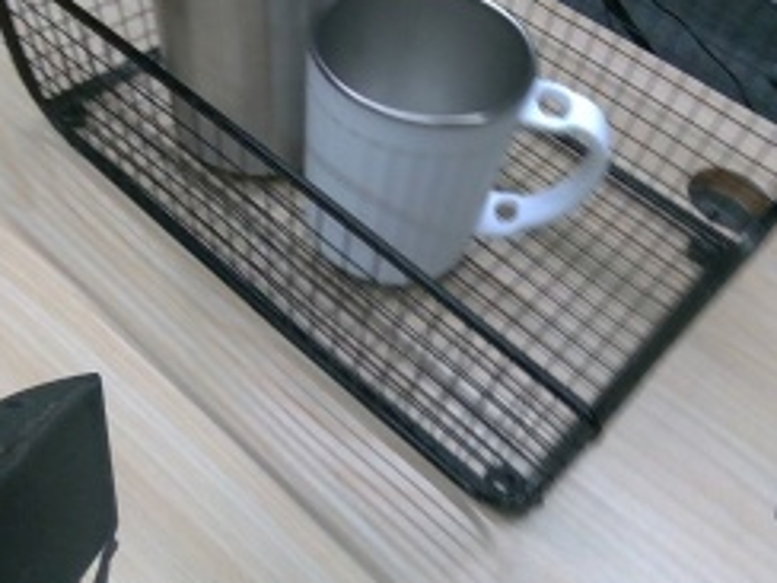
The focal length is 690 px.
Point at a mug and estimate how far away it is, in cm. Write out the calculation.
Location: (425, 87)
Opposite edges: (321, 9), (537, 225)
Size in pixels = sqrt((537 - 321)^2 + (225 - 9)^2) = 305 px
Real size ≈ 12.8 cm
Depth = focal length * real size / size in pixels = 690 * 12.8 / 305 = 29.0 cm
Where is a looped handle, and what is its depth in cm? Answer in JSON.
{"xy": [562, 113], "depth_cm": 26.6}
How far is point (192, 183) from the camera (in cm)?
35.5
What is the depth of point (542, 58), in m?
0.445
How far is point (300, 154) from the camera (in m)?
0.345
